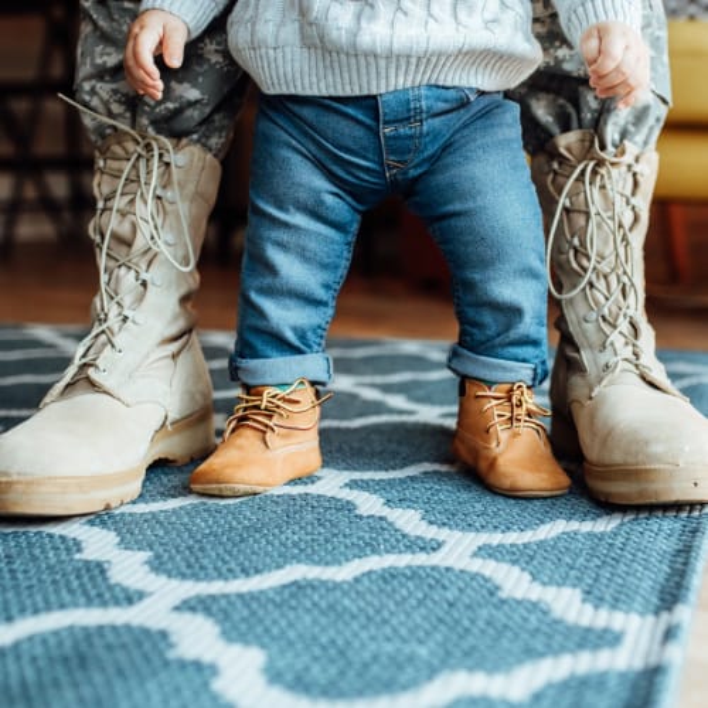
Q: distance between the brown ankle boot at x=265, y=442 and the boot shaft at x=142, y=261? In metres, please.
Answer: ~0.19 meters
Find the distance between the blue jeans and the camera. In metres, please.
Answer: ~1.26 meters
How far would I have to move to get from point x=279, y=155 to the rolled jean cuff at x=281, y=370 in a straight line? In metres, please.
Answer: ~0.17 meters
